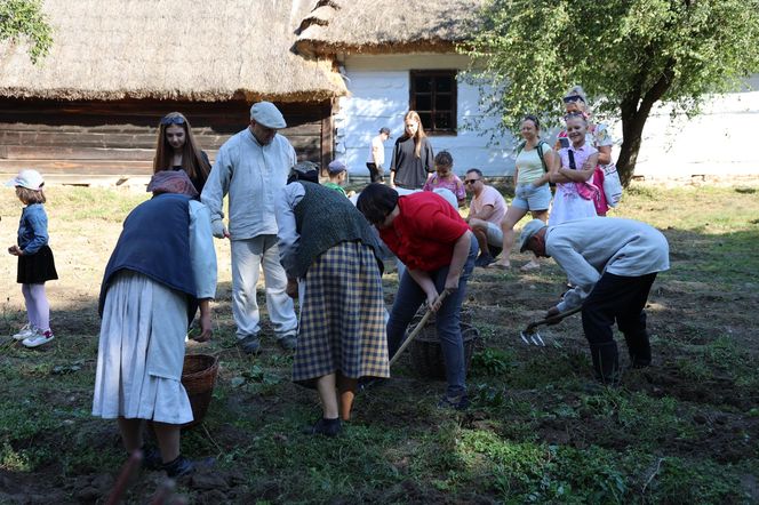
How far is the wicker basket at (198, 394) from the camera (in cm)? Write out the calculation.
Endpoints: (201, 353), (194, 425)
Physical size: about 38.9 cm
Size in pixels = sqrt((201 - 194)^2 + (425 - 353)^2) = 72 px
Focal length: about 750 px
Depth = focal length * physical size / size in pixels = 750 * 38.9 / 72 = 405.2 cm
